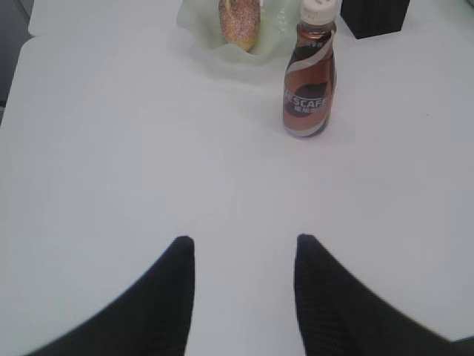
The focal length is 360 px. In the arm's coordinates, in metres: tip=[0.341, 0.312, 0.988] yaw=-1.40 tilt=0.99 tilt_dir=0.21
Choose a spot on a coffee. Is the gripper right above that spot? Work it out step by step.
Coffee: at (310, 81)
Spot straight below the gripper: below the image
Gap right in the image ~ 0.065 m
Gap up in the image ~ 0.249 m
Image right, in the arm's axes = (cos(yaw), sin(yaw)) = (cos(-1.40), sin(-1.40)) = (0.170, -0.985)
Image up, in the arm's axes = (-sin(yaw), cos(yaw)) = (0.985, 0.170)
Move = gap right * image right + gap up * image up = 0.065 * (0.170, -0.985) + 0.249 * (0.985, 0.170) = (0.256, -0.022) m
Target = tip + move = (0.341, 0.312) + (0.256, -0.022) = (0.597, 0.290) m
Distance to move = sqrt(0.256**2 + (-0.022)**2) = 0.257 m
Lined up (within 0.02 m)? 0.257 >= 0.02, so no
